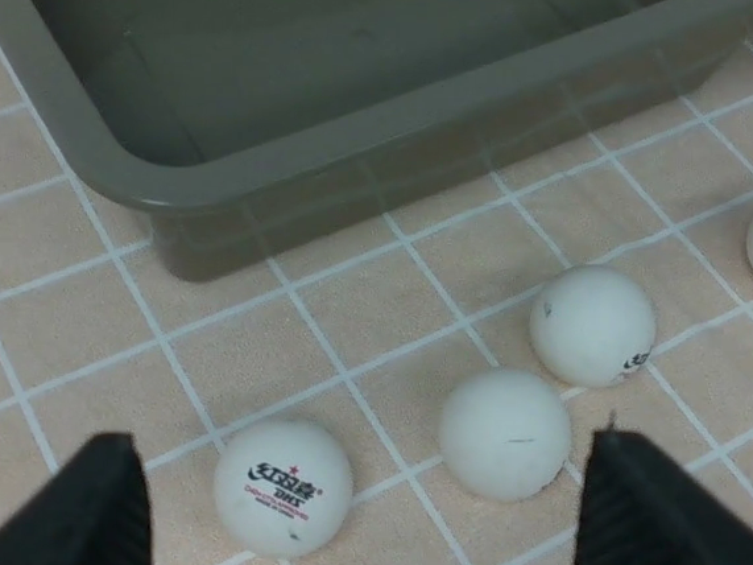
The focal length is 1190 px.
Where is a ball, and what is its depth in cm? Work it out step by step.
Location: (281, 471)
Edges: (214, 489), (352, 489)
Apparent size = 352 - 214 = 138 px
True size ≈ 3.8 cm
Distance from the camera = focal length × true size / apparent size = 1190 × 3.8 / 138 = 32.8 cm
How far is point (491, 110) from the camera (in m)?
0.348
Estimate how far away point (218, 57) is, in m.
0.477
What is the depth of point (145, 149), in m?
0.439
